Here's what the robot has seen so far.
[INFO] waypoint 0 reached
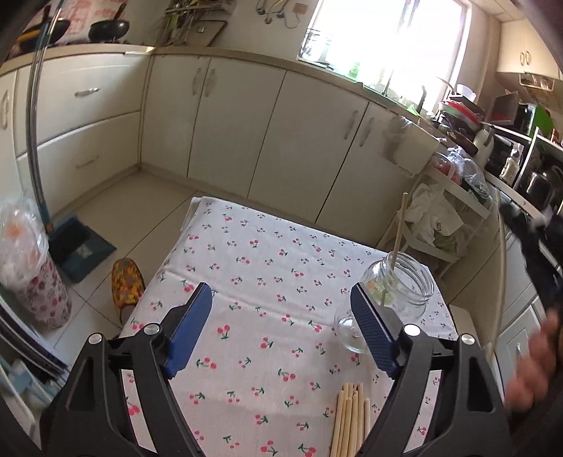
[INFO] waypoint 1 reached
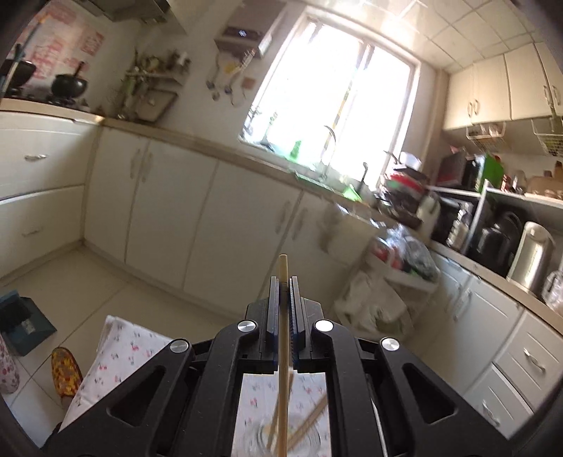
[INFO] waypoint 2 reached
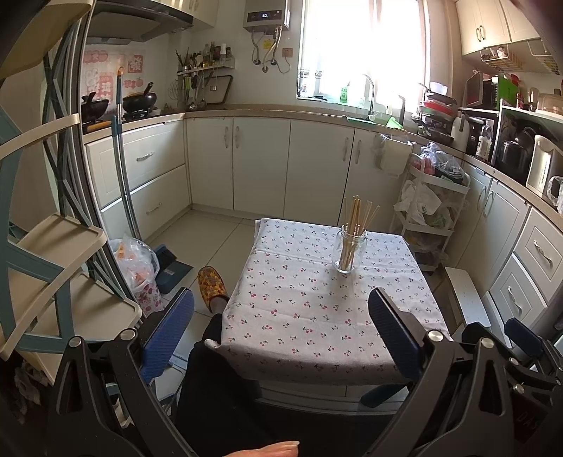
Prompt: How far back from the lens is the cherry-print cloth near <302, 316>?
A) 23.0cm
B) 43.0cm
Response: B) 43.0cm

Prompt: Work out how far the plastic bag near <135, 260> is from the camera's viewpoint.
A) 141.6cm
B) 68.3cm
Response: B) 68.3cm

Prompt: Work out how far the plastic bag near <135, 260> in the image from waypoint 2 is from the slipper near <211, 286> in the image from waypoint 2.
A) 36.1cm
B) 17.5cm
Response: A) 36.1cm

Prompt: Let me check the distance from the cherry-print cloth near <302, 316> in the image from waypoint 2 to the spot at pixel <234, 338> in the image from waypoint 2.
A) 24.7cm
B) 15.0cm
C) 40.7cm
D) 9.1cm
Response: B) 15.0cm

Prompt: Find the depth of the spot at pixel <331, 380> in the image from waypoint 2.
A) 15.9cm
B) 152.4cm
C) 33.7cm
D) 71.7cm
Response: C) 33.7cm

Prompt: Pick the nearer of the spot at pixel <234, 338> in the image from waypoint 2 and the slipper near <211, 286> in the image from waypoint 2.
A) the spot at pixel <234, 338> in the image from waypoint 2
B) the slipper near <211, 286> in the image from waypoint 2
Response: A) the spot at pixel <234, 338> in the image from waypoint 2

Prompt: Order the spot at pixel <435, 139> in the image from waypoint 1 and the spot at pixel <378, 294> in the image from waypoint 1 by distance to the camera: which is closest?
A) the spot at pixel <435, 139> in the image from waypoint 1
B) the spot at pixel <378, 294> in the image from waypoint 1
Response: B) the spot at pixel <378, 294> in the image from waypoint 1

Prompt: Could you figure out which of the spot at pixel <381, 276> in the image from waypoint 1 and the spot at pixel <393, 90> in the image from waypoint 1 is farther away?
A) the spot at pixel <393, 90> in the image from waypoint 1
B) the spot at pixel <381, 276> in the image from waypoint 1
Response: A) the spot at pixel <393, 90> in the image from waypoint 1

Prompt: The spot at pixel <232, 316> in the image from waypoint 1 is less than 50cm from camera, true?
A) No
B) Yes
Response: A) No

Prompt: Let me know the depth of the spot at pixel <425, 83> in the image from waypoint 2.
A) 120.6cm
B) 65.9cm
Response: A) 120.6cm

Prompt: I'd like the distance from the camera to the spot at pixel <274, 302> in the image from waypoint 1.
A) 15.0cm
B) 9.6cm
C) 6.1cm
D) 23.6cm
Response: B) 9.6cm

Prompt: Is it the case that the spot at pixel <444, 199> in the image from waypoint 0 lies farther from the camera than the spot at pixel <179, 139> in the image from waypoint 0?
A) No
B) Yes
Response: A) No

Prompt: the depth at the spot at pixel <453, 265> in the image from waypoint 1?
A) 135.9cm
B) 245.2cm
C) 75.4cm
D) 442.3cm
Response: C) 75.4cm

